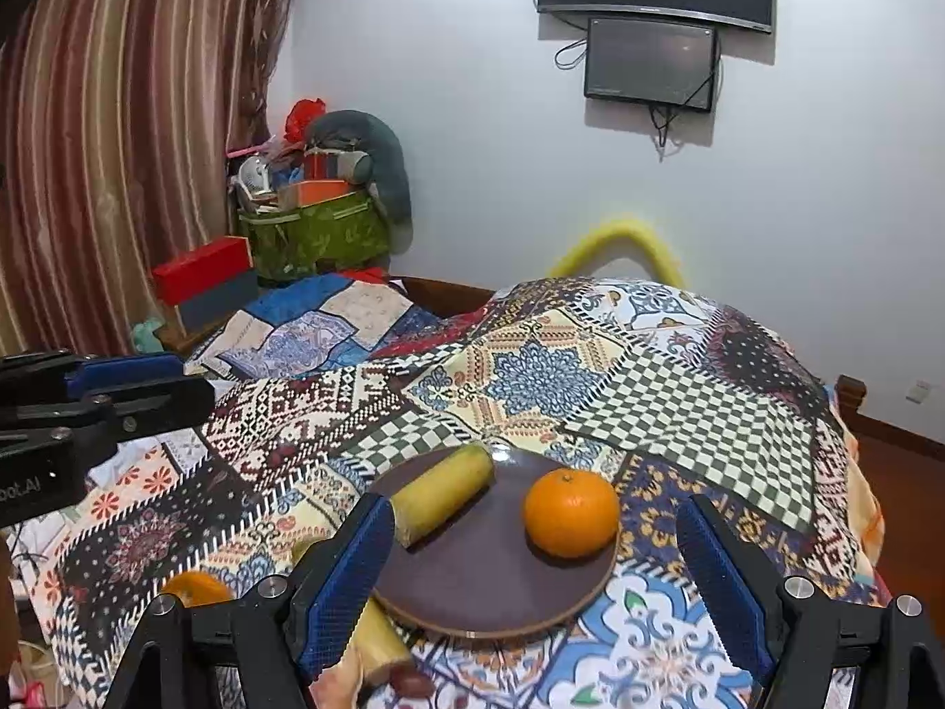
* **the small orange @ [570, 512] width across (centimeters):** 6.5
* **the small orange @ [570, 512] observed depth (centimeters):** 26.9
